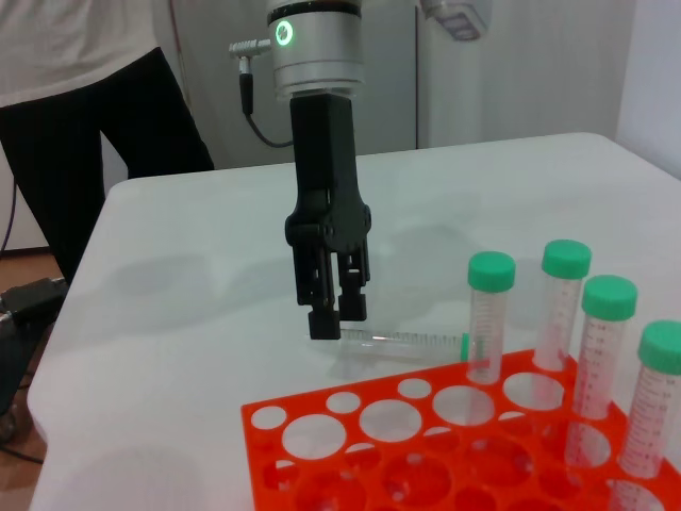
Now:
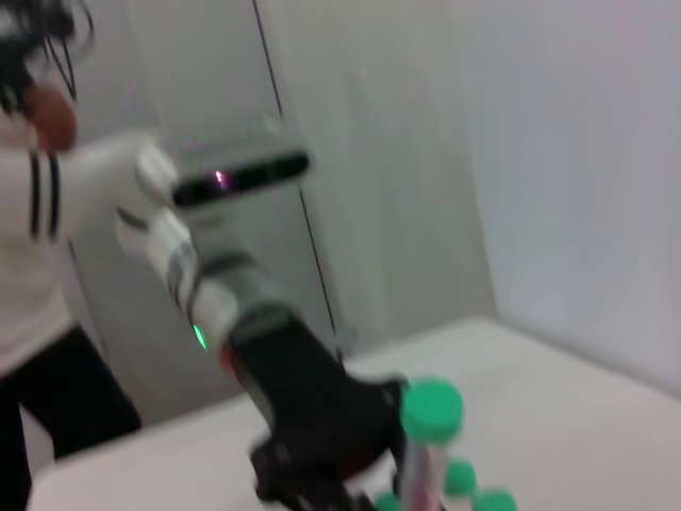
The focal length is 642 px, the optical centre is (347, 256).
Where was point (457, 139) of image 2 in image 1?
out of view
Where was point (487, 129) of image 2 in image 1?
out of view
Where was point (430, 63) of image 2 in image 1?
out of view
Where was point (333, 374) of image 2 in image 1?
moved
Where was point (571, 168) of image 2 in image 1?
out of view
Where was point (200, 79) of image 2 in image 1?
out of view
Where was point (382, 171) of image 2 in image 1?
out of view
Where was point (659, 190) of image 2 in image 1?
out of view
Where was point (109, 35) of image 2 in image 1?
out of view
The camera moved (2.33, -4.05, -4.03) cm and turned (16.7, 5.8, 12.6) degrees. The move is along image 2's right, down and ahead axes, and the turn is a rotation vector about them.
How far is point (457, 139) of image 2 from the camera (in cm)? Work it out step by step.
In image 1: out of view, so can't triangulate
Depth by eye ≈ 110.5 cm
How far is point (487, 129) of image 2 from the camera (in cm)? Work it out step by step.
In image 1: out of view, so can't triangulate
Depth by eye ≈ 83.0 cm
